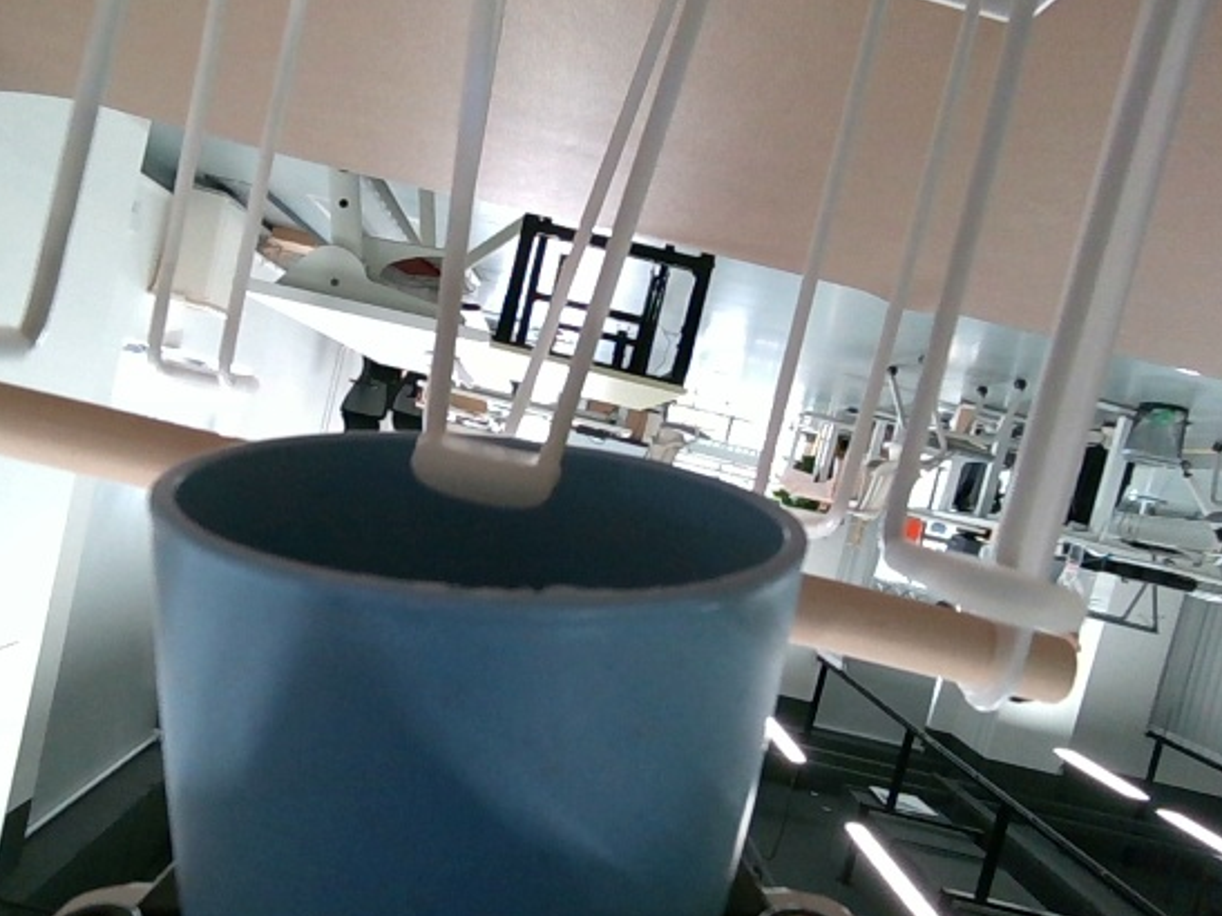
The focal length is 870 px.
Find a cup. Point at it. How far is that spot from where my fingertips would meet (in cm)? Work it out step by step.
Where the fingertips would meet: pixel (475, 819), depth: about 16.4 cm
Cup: pixel (479, 771), depth: about 7.3 cm
Ahead = object depth - fingertip depth = 7.3 - 16.4 = -9.1 cm
Right of the fingertips: about 0.6 cm
Down from the fingertips: about -3.9 cm
Total distance = sqrt(ahead^2 + right^2 + down^2) = sqrt((-9.1)^2 + 0.6^2 + (-3.9)^2) = 9.9 cm
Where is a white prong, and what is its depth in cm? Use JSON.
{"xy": [479, 463], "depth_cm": 11.7}
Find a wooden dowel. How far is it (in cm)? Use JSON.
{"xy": [10, 423], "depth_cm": 15.6}
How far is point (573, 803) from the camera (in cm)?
7.5
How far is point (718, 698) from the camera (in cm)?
8.0
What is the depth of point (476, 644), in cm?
6.9
